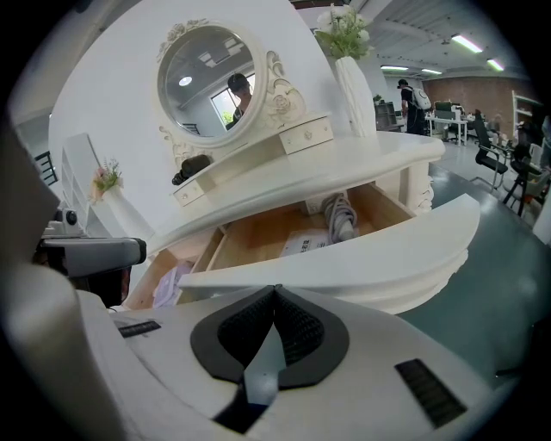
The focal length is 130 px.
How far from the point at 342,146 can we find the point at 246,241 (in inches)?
12.70

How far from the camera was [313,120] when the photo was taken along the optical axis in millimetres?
335

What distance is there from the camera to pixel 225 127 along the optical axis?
0.463m

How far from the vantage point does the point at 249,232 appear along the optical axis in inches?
13.56

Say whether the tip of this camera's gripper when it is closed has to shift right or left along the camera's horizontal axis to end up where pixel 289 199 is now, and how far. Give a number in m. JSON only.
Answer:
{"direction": "right", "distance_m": 0.027}

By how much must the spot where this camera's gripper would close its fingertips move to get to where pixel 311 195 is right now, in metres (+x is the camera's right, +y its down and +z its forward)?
(0.056, -0.087, 0.068)

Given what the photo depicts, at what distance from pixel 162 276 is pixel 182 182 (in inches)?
15.97

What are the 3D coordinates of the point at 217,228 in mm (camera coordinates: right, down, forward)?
(-143, 22, 303)

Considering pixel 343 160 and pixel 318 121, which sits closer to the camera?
pixel 343 160

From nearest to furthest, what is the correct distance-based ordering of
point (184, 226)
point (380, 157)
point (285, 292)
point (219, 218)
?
point (285, 292) → point (380, 157) → point (219, 218) → point (184, 226)

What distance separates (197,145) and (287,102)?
428 mm

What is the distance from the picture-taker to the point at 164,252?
39.2 cm

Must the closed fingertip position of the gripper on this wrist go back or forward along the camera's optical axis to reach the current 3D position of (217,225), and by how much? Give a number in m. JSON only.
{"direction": "forward", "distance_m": 0.130}

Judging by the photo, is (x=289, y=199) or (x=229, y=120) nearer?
(x=289, y=199)

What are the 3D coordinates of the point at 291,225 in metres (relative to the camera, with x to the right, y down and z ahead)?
(0.039, 0.014, 0.323)

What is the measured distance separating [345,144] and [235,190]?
0.921 ft

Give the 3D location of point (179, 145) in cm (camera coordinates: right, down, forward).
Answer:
(-46.1, -35.9, 48.9)

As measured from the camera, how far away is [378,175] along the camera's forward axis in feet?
0.477

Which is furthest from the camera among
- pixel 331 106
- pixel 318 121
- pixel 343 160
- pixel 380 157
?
pixel 331 106

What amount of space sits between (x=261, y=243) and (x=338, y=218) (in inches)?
7.45

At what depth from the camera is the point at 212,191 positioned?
1.539 ft

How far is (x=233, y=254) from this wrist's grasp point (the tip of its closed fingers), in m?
0.180

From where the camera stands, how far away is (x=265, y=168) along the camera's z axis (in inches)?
14.60

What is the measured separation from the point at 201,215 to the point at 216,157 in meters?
0.423

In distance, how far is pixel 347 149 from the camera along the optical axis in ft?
0.722

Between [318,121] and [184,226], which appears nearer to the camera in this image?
[184,226]

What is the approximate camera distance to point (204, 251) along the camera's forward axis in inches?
9.80
